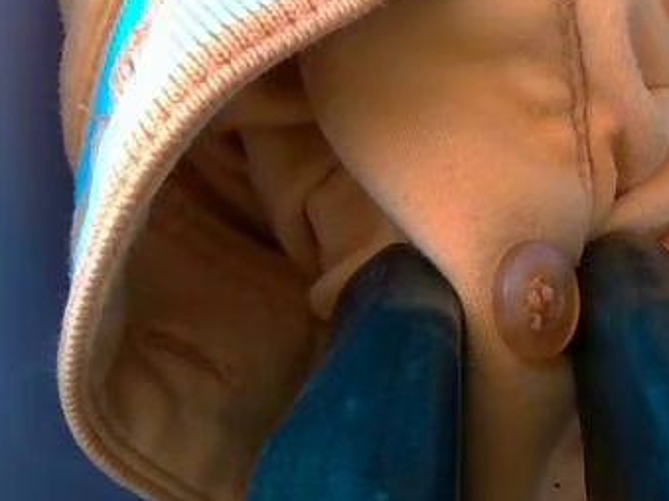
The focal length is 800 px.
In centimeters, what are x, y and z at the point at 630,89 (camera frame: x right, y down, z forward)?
(3.2, -1.7, 8.1)

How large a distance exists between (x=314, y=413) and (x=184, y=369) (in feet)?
0.11

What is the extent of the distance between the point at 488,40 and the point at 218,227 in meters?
0.04

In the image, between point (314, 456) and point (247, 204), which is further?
point (247, 204)

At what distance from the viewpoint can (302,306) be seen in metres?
0.10

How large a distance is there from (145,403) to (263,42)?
0.142 feet

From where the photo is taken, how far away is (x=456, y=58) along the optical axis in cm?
7.9

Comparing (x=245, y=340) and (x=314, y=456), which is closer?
(x=314, y=456)

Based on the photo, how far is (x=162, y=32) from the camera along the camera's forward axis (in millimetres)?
78

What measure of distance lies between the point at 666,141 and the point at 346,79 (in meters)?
0.04

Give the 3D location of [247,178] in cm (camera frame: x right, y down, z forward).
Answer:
(-1.0, -0.9, 9.6)

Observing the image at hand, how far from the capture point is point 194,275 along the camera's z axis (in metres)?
0.10

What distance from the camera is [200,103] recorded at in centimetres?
6.9

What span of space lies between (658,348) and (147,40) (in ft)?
0.18

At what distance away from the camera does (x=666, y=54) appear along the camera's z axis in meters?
0.09

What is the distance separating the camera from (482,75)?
0.259ft

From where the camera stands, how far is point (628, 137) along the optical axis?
8.2cm

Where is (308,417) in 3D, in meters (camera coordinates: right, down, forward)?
(-0.002, 0.013, 0.065)

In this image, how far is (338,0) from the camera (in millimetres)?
69
